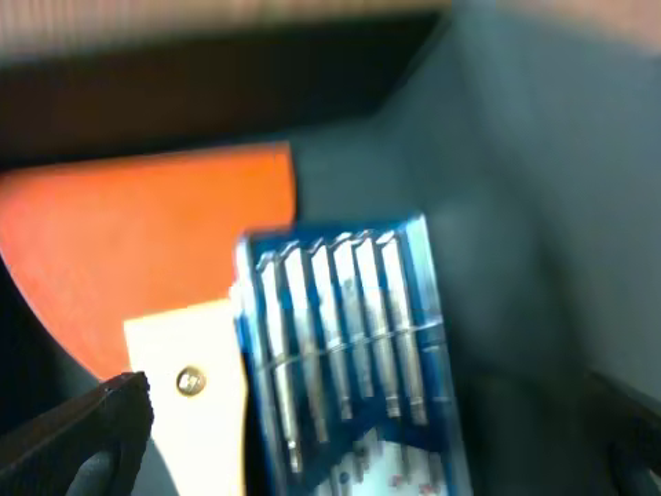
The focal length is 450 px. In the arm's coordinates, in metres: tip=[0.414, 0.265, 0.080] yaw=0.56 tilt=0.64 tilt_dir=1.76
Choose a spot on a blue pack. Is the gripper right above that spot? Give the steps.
Blue pack: at (342, 343)
Spot straight below the gripper: (303, 368)
Gap right in the picture ~ 0.015 m
Gap up in the picture ~ 0.009 m
Picture right, in the arm's axes = (cos(yaw), sin(yaw)) = (cos(0.56), sin(0.56)) = (0.847, 0.531)
Picture up, in the arm's axes = (-sin(yaw), cos(yaw)) = (-0.531, 0.847)
Move = gap right * picture right + gap up * picture up = 0.015 * (0.847, 0.531) + 0.009 * (-0.531, 0.847) = (0.008, 0.016) m
New position = tip + move = (0.414, 0.265) + (0.008, 0.016) = (0.422, 0.281) m
Distance to move = sqrt(0.008**2 + 0.016**2) = 0.018 m
Lined up (within 0.02 m)? 0.018 < 0.02, so yes
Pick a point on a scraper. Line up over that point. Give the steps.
Scraper: at (142, 236)
Spot straight below the gripper: (303, 368)
Gap right in the picture ~ -0.062 m
Gap up in the picture ~ 0.048 m
Picture right, in the arm's axes = (cos(yaw), sin(yaw)) = (cos(0.56), sin(0.56)) = (0.847, 0.531)
Picture up, in the arm's axes = (-sin(yaw), cos(yaw)) = (-0.531, 0.847)
Move = gap right * picture right + gap up * picture up = -0.062 * (0.847, 0.531) + 0.048 * (-0.531, 0.847) = (-0.078, 0.008) m
New position = tip + move = (0.414, 0.265) + (-0.078, 0.008) = (0.336, 0.273) m
Distance to move = sqrt((-0.078)**2 + 0.008**2) = 0.078 m
Lined up already (within 0.02 m)? 0.078 >= 0.02, so no
